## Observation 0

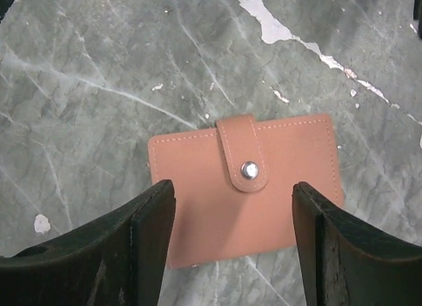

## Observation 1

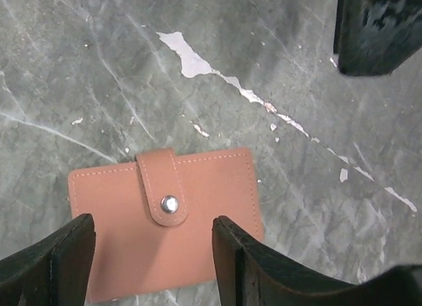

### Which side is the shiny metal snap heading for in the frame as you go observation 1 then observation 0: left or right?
right

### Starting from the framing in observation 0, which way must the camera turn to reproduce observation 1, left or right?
right

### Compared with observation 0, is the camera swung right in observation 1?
yes

